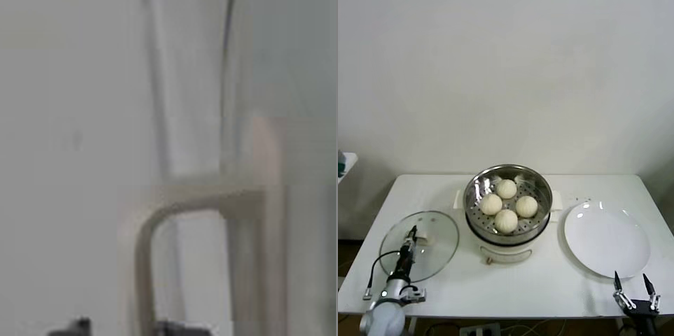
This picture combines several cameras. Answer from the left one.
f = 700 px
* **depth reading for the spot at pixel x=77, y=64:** 55.9 centimeters
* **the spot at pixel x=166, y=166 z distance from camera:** 57.9 centimeters
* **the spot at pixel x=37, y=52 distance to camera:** 55.2 centimeters
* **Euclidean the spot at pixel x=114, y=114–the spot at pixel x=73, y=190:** 7.0 centimeters
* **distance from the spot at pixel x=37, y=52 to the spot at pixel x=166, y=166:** 14.0 centimeters
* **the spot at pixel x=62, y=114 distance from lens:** 56.2 centimeters
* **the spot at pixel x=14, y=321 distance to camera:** 57.5 centimeters
